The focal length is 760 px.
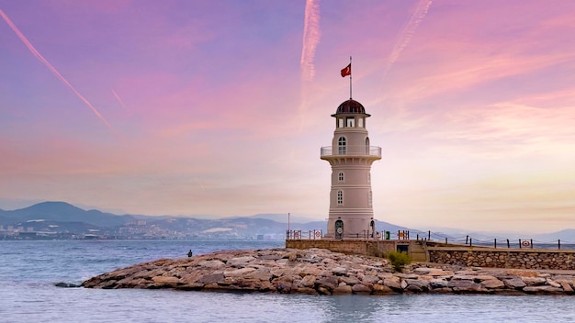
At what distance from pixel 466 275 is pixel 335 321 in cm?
1323

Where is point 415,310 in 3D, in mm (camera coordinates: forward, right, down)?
(35656, 5980, 6966)

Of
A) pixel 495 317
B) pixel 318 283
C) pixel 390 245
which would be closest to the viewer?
pixel 495 317

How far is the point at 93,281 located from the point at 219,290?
34.0 feet

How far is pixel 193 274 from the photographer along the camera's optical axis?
1753 inches

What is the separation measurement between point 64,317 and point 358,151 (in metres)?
26.1

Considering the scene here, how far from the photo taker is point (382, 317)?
33875mm

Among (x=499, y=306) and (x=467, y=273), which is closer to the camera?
(x=499, y=306)

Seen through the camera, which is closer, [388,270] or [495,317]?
[495,317]

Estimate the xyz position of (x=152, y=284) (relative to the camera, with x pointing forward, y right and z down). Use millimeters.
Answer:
(44188, -7783, 7146)

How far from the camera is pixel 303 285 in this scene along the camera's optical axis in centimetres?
4172

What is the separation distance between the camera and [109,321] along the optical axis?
3309 cm

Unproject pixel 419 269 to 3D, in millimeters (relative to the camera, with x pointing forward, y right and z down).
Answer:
(45812, 7904, 6472)

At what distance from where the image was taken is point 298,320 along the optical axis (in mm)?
32906

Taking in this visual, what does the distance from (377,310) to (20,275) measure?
132ft

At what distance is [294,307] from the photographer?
36250 millimetres

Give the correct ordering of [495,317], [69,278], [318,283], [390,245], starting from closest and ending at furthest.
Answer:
[495,317] → [318,283] → [390,245] → [69,278]

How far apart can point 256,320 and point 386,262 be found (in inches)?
685

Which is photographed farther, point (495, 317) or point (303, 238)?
point (303, 238)

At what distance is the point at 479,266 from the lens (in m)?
48.6

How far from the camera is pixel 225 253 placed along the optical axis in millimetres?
50500

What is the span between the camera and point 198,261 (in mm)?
47625

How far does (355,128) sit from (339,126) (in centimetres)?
148
